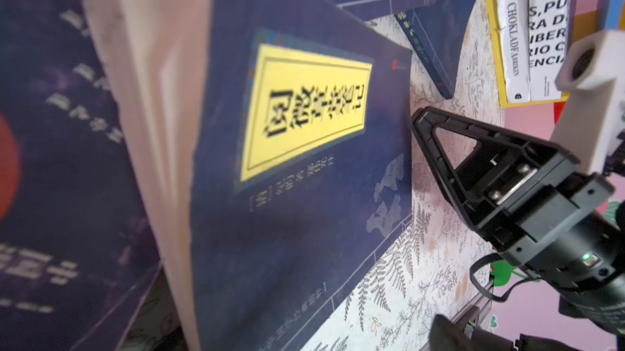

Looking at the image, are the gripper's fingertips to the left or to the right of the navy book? left
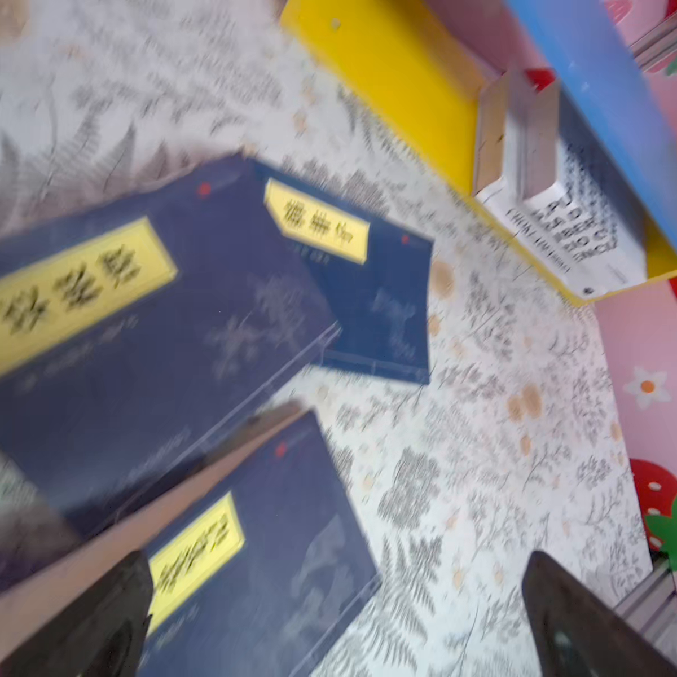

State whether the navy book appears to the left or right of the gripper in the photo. left
